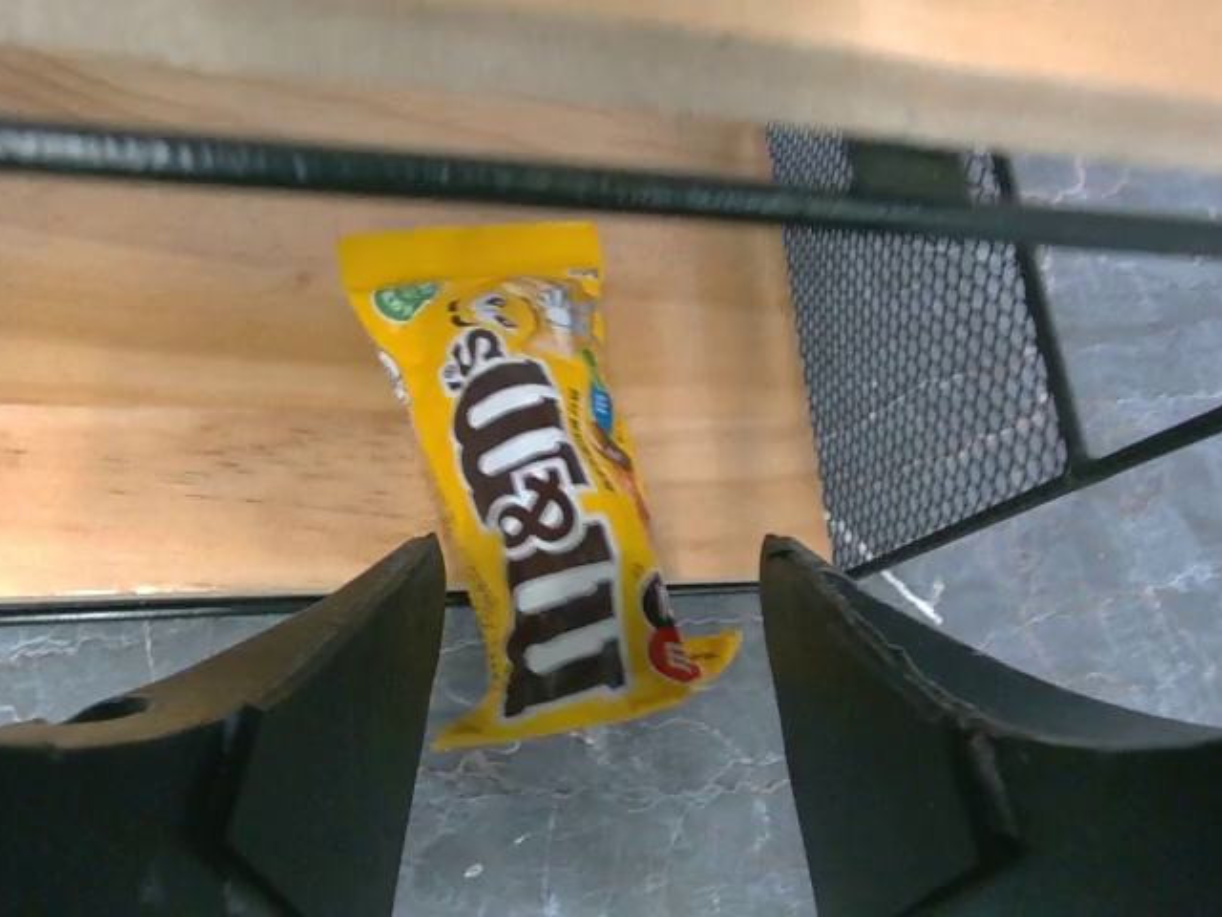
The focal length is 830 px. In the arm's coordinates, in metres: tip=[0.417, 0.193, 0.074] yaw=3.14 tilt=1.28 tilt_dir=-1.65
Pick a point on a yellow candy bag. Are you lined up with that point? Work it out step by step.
Yellow candy bag: pixel (468, 295)
Where the gripper would land if lowered straight down: (589, 567)
Offset right in the image: about -0.026 m
Offset up in the image: about 0.062 m
Image right, in the arm's axes = (cos(yaw), sin(yaw)) = (cos(3.14), sin(3.14)) = (-1.000, 0.002)
Image up, in the arm's axes = (-sin(yaw), cos(yaw)) = (-0.002, -1.000)
Move = offset right * image right + offset up * image up = -0.026 * (-1.000, 0.002) + 0.062 * (-0.002, -1.000) = (0.026, -0.062) m
Goal = tip + move = (0.417, 0.193) + (0.026, -0.062) = (0.443, 0.131) m
Length of the move = sqrt(0.026^2 + (-0.062)^2) = 0.067 m
Lined up (within 0.02 m)? 0.067 >= 0.02, so no
